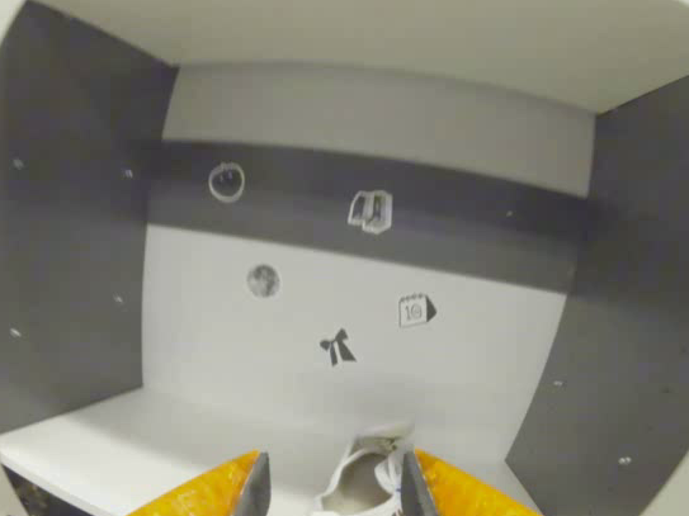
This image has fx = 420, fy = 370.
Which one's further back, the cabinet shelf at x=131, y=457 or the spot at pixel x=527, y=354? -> spot at pixel x=527, y=354
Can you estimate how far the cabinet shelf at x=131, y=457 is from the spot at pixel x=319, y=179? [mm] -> 364
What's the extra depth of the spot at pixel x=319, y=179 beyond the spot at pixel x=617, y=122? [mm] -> 116
